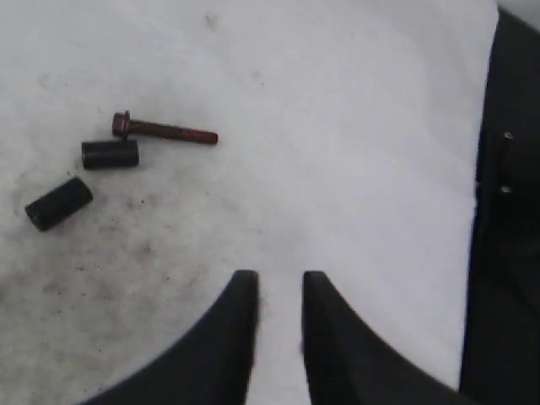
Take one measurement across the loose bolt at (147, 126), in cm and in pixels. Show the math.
Physical span ≈ 6.2 cm
Edges: (112, 124), (205, 130)
Span in pixels = √((205 - 112)² + (130 - 124)²) = 93 px
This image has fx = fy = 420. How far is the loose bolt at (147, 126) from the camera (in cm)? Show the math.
Depth = focal length × physical span / span in pixels = 420 × 6.2 / 93 = 28.0 cm
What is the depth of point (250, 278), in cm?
10.9
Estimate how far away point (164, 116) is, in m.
0.305
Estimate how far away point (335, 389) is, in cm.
6.9
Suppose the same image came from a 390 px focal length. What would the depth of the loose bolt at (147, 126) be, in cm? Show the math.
Depth = focal length × physical span / span in pixels = 390 × 6.2 / 93 = 26.0 cm
